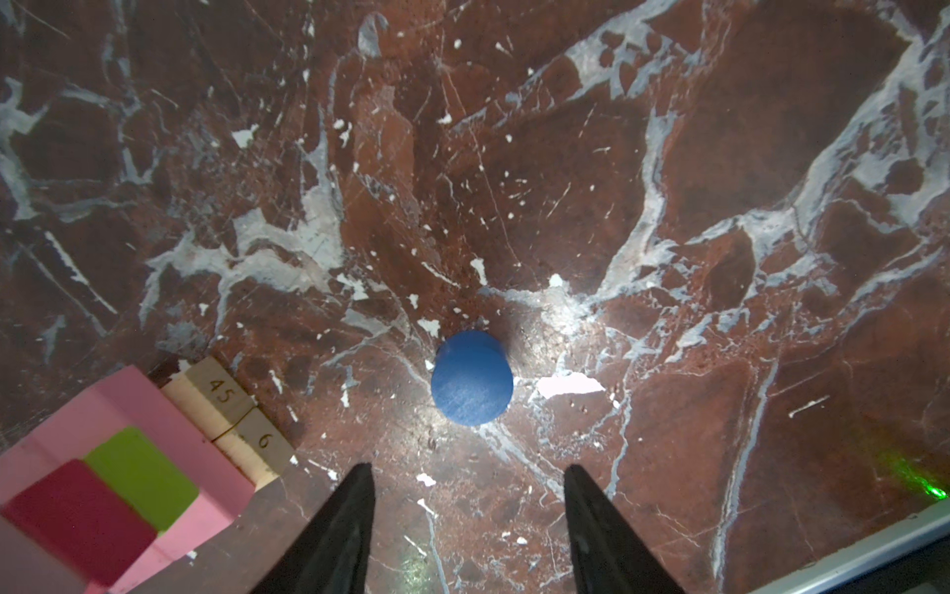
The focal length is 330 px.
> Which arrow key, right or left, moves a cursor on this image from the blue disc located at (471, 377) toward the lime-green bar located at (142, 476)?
Left.
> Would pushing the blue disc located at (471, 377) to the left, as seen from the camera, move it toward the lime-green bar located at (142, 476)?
Yes.
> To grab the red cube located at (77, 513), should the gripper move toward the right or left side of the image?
Left.
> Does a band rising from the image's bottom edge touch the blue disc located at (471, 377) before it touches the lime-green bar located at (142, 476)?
No.
